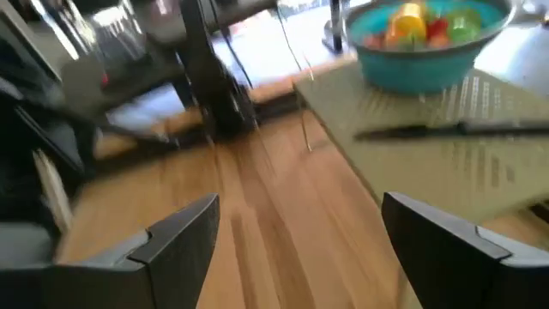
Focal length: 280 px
In the camera view, is neither 'the gripper is right of the black-handled knife at 466,128' nor 'the black-handled knife at 466,128 is left of the gripper' false?
A) yes
B) no
B
To hold on to the blue bowl at 414,72 for as long as possible while panning, which way should the camera go, right or left?
A) right
B) left
A
To make the centring error on the blue bowl at 414,72 worse, should the camera be rotated left or right?
A) right
B) left
B
Scanning this image right to left, as in Arabic, would you reach the black-handled knife at 466,128 before or after the centre?
A) before
B) after
A
